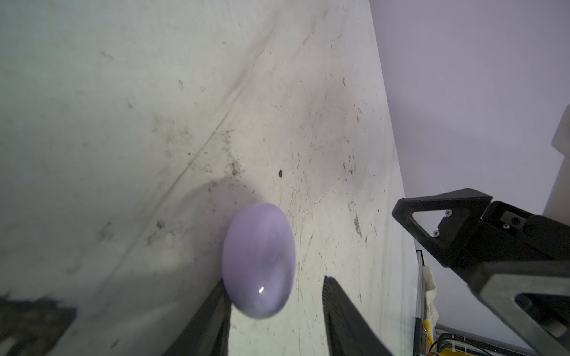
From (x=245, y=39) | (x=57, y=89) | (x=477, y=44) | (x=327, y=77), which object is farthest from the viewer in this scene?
(x=477, y=44)

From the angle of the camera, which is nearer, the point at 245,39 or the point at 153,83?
the point at 153,83

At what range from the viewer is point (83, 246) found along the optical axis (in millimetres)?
63

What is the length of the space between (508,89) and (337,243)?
0.516m

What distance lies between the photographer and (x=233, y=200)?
10.8 centimetres

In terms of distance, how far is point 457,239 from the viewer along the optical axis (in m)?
0.171

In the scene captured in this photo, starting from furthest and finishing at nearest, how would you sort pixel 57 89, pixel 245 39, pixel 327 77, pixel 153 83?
pixel 327 77 > pixel 245 39 > pixel 153 83 > pixel 57 89

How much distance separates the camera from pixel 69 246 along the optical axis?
0.198 ft

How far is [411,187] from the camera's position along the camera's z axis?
0.571 meters

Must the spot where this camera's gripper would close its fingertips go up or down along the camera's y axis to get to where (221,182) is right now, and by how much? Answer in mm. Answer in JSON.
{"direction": "up", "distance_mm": 48}

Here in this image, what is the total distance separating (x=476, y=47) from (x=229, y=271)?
61.5 cm

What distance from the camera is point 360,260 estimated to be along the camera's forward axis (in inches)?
9.31

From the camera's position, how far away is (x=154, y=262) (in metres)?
0.077

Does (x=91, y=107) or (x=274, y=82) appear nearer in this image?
(x=91, y=107)

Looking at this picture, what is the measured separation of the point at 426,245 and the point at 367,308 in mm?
115

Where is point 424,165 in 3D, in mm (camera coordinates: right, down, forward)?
(389, -24, 536)

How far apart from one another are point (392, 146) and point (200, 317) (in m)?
0.509

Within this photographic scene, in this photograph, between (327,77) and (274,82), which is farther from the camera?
(327,77)

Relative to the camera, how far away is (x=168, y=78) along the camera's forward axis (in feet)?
0.286

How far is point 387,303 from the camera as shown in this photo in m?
0.300

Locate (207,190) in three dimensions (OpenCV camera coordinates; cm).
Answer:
(-3.5, 0.7, 9.6)

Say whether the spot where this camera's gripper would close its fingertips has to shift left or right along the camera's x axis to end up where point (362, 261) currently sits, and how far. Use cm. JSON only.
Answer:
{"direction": "right", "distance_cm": 10.0}

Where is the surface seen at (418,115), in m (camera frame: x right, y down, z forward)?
(0.353, -0.143, 0.508)

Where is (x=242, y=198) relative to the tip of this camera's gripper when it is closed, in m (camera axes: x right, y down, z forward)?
(-0.020, -0.039, 0.018)

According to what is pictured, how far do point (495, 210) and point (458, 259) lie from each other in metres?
0.050

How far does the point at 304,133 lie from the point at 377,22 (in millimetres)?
506

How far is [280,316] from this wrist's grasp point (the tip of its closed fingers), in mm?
45
